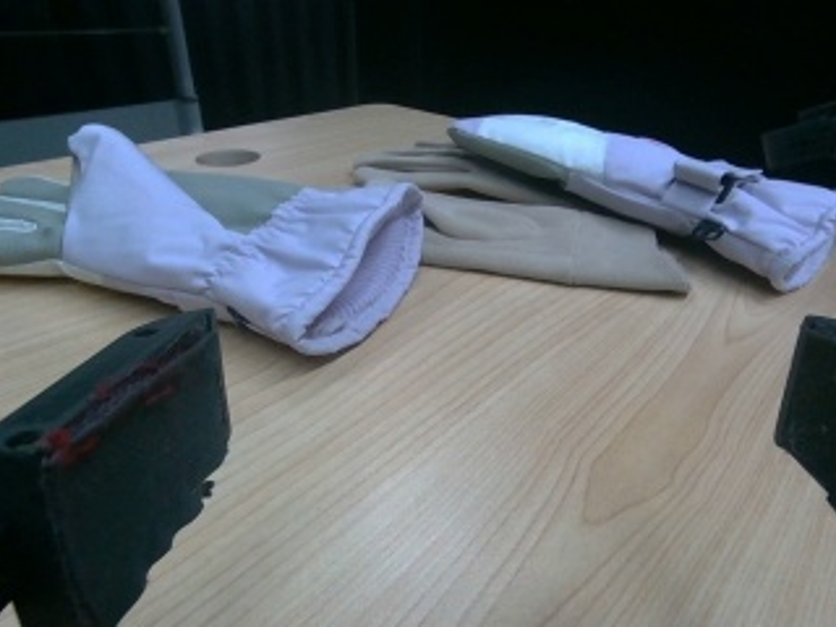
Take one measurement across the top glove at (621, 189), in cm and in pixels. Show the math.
Actual span ≈ 22.7 cm
Endpoints: (454, 143), (832, 247)
Apparent span = √((832 − 454)² + (247 − 143)²) = 392 px
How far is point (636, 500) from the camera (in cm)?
17.0
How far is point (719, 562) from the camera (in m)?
0.152
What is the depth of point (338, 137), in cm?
52.2
